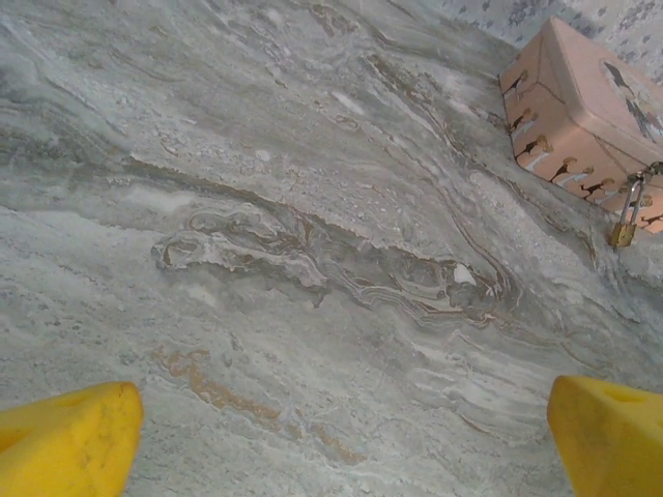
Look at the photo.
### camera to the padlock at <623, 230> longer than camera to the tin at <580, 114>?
Yes.

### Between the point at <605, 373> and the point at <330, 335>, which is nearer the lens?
point at <330, 335>

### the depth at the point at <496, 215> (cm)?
38.2

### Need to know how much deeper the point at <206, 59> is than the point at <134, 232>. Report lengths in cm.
8.7

